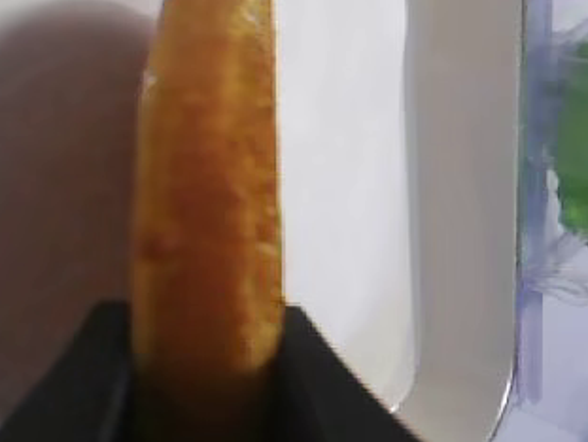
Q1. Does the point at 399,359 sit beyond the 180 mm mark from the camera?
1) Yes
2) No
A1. 1)

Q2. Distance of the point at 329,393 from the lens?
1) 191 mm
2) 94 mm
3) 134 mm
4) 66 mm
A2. 2)

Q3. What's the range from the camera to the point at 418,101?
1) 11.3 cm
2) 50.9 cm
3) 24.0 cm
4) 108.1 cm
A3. 3)

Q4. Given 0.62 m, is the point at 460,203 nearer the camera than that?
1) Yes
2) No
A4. 1)

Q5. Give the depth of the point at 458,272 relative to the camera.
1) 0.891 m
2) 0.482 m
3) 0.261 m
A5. 3)

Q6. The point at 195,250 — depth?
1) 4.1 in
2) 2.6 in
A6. 1)

